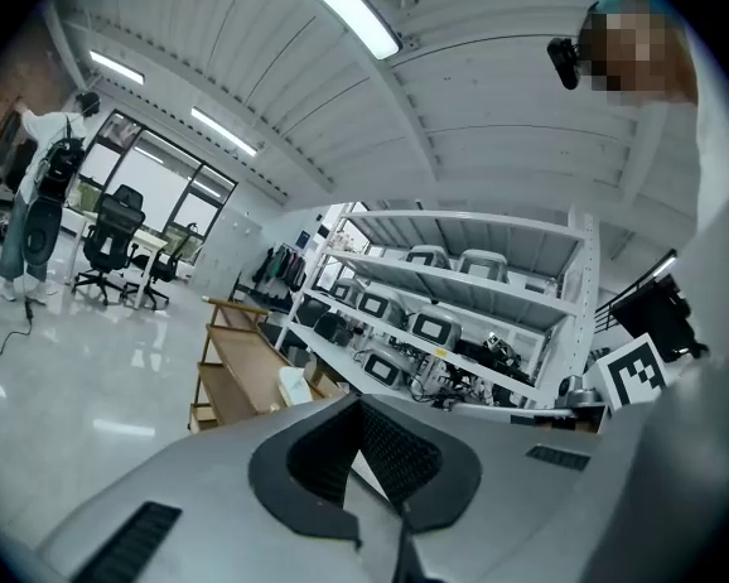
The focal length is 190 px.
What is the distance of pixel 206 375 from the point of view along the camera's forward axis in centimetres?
67.7

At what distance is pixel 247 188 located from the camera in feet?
11.853

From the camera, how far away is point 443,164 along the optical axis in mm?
1872

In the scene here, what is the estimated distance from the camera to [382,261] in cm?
132.8

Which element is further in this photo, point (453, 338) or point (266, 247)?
point (266, 247)

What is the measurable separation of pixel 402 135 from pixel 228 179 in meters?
3.785

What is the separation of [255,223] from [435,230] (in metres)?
3.730

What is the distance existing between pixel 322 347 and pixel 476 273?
1237 millimetres

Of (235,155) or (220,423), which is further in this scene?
(235,155)

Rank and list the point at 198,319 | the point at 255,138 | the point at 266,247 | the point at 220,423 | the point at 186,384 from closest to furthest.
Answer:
1. the point at 220,423
2. the point at 186,384
3. the point at 198,319
4. the point at 255,138
5. the point at 266,247

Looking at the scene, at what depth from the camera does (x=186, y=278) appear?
297.4 cm

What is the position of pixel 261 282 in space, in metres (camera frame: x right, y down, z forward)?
(-2.450, -0.247, 4.205)

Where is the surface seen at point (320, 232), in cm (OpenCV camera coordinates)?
(-127.3, -174.8, 545.4)

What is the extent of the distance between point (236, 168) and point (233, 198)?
675mm

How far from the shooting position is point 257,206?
3.869 m

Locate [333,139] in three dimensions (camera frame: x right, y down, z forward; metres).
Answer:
(-0.379, -1.997, 2.126)

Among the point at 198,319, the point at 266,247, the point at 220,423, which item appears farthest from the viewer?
the point at 266,247

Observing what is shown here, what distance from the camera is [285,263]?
441.0 centimetres

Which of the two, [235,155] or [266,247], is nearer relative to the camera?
[235,155]

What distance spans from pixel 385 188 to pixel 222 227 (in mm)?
3176

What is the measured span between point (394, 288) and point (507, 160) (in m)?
1.715

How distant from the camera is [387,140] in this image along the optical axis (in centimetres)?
188.1

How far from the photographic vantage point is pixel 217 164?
9.866 feet
